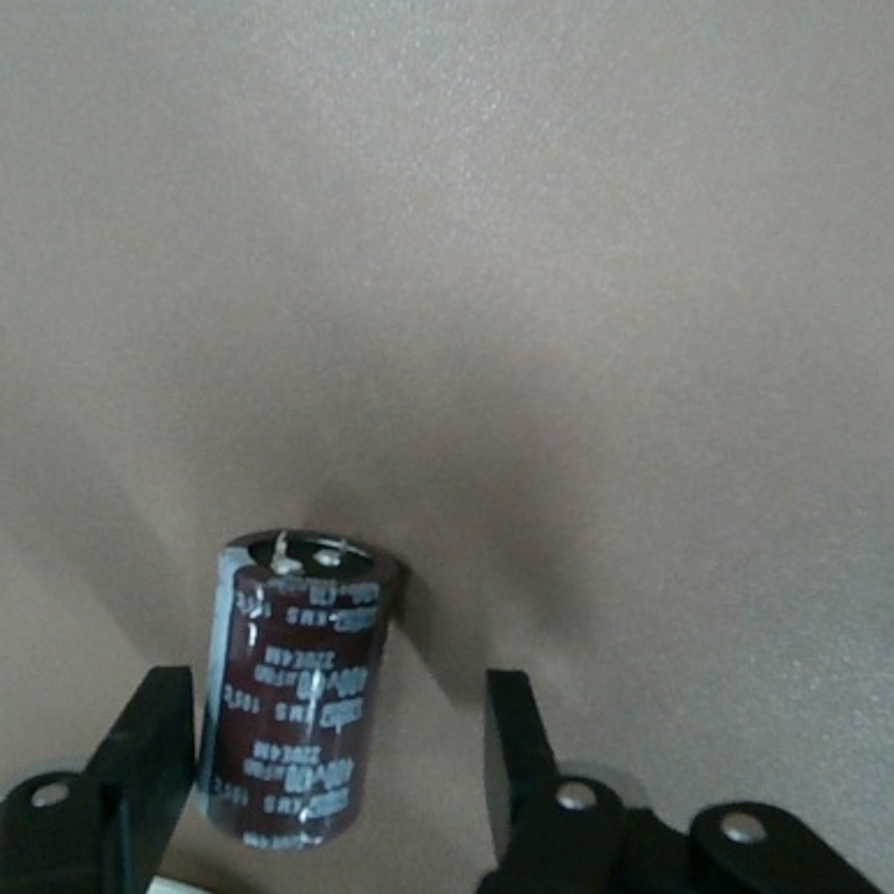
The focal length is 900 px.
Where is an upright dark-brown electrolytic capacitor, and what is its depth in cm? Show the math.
Location: (299, 684)
Edge pixels: (261, 848), (318, 534)
Apparent size = sqrt((318 - 261)^2 + (848 - 534)^2) = 319 px
Physical size: about 5.1 cm
Distance from the camera = focal length * physical size / apparent size = 900 * 5.1 / 319 = 14.4 cm
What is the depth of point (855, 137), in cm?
14.4
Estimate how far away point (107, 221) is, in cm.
16.4
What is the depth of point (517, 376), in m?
0.16
